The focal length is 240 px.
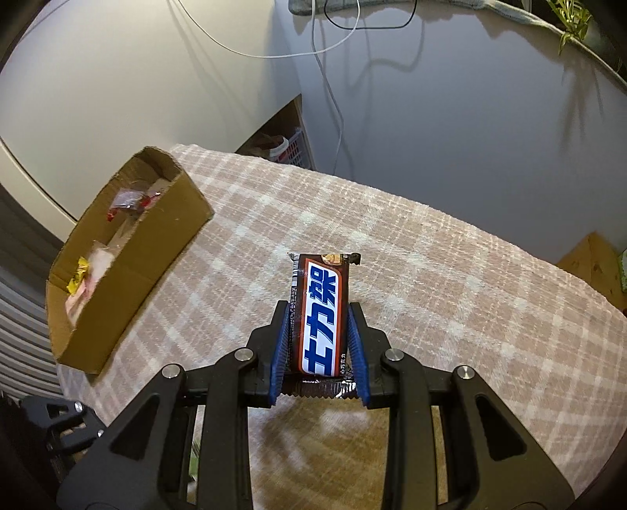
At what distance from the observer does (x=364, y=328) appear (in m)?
0.10

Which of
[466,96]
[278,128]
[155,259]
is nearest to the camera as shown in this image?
[155,259]

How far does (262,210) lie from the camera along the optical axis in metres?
0.22

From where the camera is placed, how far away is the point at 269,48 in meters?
0.43

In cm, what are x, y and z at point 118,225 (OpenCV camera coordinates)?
(-29.1, -3.3, 26.8)

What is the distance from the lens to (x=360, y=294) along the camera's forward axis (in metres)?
0.17

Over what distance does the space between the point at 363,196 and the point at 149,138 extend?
1.249 ft

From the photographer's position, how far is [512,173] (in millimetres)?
431

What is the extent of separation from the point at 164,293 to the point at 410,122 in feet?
2.02

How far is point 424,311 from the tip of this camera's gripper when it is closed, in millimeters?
79

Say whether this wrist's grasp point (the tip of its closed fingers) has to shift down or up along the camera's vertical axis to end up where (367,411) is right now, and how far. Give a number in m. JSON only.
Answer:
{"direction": "down", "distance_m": 0.069}

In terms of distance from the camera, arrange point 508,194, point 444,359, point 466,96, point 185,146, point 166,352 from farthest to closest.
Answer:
1. point 508,194
2. point 466,96
3. point 185,146
4. point 166,352
5. point 444,359

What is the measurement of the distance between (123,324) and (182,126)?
36.4 centimetres

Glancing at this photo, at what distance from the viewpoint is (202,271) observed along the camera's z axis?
20.4cm

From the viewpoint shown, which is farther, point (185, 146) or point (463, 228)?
point (185, 146)

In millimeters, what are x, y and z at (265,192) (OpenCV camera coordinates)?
(-50, -56, 234)

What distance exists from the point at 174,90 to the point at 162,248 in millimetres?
326

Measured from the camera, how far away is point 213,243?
217 millimetres

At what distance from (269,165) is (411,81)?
0.42 meters

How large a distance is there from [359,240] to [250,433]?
17.1cm

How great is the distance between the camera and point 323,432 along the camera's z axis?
0.413ft

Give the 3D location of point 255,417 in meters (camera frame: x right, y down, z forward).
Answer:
(-0.042, 0.119, 0.137)

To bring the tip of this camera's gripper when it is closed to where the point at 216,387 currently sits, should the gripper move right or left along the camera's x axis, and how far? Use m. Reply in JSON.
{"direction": "left", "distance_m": 0.031}

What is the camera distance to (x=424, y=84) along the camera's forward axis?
16.02 inches

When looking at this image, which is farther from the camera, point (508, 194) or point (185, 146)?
point (508, 194)

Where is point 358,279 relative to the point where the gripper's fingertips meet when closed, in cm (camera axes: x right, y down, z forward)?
(3.1, -1.4, 4.5)

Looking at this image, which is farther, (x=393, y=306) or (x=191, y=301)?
(x=191, y=301)
